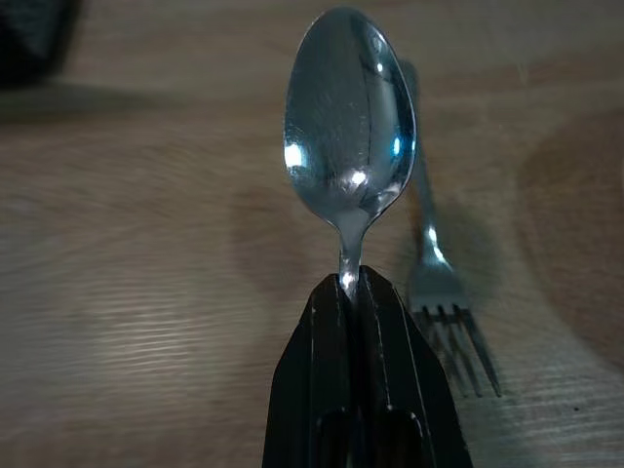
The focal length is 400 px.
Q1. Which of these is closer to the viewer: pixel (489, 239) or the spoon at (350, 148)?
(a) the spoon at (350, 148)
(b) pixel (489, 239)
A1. (a)

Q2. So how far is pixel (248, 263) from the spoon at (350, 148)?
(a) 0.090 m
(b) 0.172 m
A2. (a)

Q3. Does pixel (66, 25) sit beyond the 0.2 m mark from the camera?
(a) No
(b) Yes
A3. (b)

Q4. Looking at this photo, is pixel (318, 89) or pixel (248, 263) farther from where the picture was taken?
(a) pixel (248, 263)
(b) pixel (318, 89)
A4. (a)

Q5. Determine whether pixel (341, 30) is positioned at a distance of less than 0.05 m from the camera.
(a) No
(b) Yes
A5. (a)

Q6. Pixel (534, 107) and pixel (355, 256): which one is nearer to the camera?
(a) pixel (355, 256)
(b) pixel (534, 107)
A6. (a)

